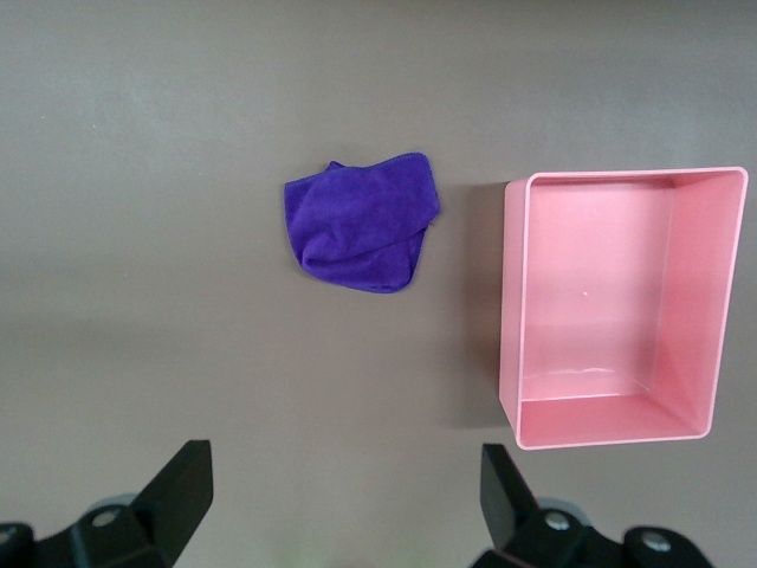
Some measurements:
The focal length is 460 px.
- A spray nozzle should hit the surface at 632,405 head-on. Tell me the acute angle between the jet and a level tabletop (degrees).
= 6
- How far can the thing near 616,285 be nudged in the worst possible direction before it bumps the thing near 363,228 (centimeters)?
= 7.8
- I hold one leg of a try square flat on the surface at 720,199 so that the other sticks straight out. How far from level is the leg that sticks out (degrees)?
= 2
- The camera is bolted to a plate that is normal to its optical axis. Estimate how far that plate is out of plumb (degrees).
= 77
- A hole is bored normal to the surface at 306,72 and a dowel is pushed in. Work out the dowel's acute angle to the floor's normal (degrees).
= 0
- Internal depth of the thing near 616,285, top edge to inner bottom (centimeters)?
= 9.3
